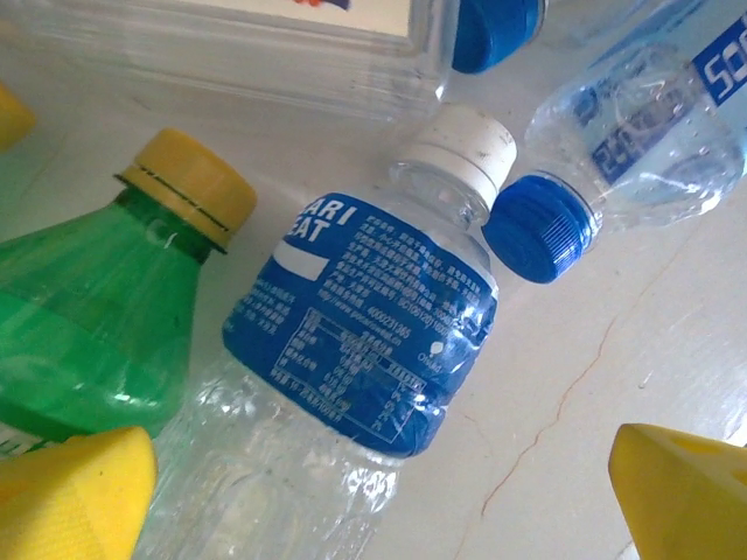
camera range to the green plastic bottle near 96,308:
9.9 centimetres.
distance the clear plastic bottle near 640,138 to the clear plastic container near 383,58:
8.3 centimetres.
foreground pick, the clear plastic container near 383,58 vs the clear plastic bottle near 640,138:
The clear plastic container.
